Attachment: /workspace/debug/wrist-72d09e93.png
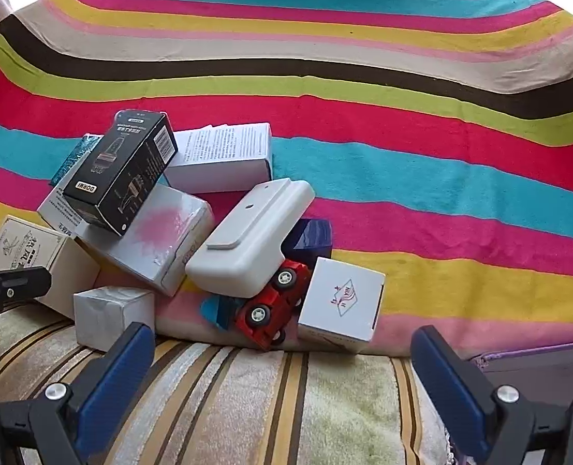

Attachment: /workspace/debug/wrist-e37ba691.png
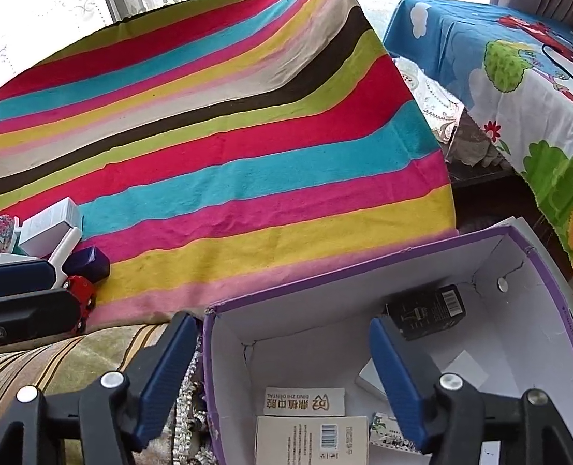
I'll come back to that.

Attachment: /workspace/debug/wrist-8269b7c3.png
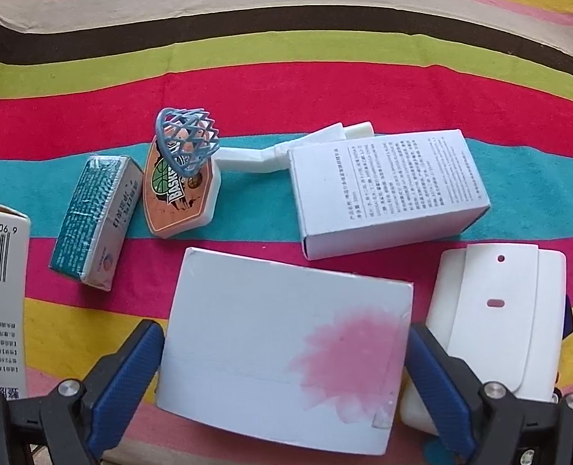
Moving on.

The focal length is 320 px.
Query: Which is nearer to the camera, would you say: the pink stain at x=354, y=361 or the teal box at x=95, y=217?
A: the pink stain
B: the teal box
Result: A
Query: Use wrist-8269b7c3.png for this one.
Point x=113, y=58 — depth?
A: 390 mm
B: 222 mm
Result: B
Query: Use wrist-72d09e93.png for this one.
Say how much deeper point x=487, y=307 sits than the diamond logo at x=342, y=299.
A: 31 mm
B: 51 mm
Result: A
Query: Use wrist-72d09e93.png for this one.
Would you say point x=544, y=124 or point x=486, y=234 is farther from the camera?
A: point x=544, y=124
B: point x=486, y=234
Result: A
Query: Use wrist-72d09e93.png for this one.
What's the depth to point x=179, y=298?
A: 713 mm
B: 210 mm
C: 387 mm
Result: B
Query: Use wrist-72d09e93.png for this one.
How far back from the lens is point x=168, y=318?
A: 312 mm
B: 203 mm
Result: B
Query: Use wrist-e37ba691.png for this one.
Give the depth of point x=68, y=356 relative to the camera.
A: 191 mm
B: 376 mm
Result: A
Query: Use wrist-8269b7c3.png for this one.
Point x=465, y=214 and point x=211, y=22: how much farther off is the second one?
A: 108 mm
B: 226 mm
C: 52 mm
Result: A
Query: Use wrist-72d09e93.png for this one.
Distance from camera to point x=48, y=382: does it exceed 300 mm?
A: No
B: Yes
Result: A
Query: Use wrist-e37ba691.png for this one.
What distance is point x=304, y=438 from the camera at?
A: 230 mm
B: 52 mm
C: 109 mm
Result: A
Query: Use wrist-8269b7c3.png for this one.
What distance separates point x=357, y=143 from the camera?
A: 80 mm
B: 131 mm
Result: B
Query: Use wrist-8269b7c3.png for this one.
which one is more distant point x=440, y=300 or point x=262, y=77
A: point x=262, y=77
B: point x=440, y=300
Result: A
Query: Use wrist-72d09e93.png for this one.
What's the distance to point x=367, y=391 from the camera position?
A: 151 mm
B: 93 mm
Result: A
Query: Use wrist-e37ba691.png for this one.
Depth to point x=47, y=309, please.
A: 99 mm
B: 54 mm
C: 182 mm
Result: A
